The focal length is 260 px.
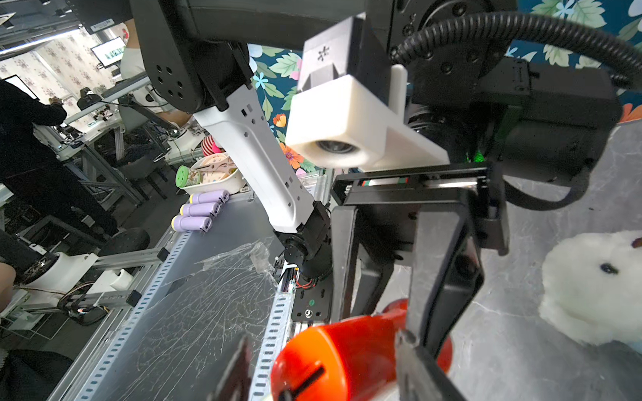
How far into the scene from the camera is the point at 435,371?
74mm

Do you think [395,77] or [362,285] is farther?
[362,285]

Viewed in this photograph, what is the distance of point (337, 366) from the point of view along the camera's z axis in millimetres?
85

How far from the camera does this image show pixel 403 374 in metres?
0.090

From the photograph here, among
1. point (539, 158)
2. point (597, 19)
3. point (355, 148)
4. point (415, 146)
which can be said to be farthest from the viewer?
point (597, 19)

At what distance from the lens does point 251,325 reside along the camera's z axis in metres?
0.472

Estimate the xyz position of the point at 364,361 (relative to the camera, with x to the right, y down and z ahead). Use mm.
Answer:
(16, 53, 92)

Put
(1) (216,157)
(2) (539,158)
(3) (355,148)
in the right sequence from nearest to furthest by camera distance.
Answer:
(3) (355,148)
(2) (539,158)
(1) (216,157)

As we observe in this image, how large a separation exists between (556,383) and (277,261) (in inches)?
17.36

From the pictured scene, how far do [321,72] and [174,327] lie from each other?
0.608 m

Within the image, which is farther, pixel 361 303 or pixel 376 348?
pixel 361 303

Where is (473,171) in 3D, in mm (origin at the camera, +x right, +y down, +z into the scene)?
(74, -13, 127)

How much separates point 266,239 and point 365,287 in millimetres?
489

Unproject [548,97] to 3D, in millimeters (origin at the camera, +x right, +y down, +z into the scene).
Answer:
(128, -54, 147)

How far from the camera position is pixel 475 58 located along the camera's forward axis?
0.437 ft

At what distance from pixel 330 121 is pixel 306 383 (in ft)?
0.280

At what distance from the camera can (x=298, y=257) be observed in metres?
0.429

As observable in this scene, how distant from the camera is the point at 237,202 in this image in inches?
31.33

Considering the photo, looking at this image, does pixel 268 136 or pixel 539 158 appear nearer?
pixel 539 158

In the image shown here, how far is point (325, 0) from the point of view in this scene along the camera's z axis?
159 mm

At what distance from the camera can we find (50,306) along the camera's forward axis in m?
0.728

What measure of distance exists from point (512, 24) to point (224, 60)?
0.249 meters

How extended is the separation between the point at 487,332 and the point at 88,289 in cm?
99.4
